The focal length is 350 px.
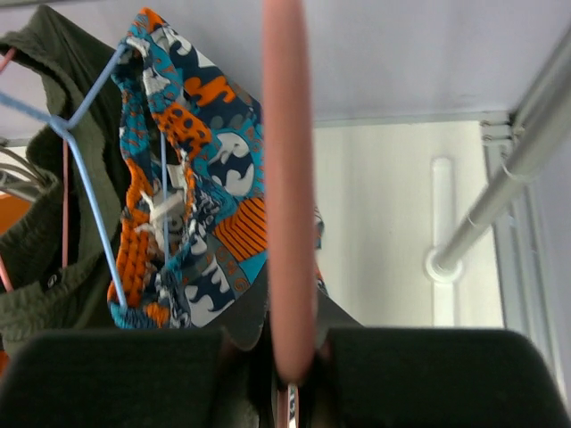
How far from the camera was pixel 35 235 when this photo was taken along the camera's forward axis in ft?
1.068

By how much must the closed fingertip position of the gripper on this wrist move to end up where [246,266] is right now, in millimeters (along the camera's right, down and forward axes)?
(-59, 50, 352)

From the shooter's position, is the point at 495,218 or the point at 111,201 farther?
the point at 111,201

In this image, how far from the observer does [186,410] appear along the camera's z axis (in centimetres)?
2.9

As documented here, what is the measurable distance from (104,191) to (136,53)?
142mm

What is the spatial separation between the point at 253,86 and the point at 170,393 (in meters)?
0.642

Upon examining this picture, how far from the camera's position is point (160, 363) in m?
0.032

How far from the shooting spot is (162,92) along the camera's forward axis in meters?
0.351

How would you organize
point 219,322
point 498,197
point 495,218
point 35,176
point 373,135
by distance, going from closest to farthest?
point 219,322
point 498,197
point 495,218
point 35,176
point 373,135

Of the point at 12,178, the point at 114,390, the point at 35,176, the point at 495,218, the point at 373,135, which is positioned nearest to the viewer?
the point at 114,390

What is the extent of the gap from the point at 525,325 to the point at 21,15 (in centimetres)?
87.2

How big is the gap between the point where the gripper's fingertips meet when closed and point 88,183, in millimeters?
165

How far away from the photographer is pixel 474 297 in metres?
0.532

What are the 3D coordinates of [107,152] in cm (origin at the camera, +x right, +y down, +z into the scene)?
(-19.6, -7.1, 37.4)

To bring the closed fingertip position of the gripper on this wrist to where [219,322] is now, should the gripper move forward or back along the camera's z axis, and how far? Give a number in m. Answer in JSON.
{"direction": "back", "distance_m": 0.065}

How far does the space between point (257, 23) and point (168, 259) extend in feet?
1.215

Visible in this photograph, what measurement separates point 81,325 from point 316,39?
470mm

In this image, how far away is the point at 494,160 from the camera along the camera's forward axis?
605 millimetres

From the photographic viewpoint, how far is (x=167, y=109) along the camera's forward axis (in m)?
0.354

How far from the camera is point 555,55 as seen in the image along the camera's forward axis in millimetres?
497

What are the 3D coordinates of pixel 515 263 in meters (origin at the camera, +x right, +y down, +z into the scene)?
(0.355, 0.072, 0.543)

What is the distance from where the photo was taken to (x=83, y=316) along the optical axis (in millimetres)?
326

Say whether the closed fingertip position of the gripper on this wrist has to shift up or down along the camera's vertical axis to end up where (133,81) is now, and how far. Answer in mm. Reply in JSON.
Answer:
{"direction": "up", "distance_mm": 153}

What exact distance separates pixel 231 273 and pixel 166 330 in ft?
1.493

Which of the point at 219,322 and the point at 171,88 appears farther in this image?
the point at 171,88

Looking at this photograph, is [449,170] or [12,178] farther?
[449,170]

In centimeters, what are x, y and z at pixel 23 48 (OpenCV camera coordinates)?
(-25.1, -16.0, 32.6)
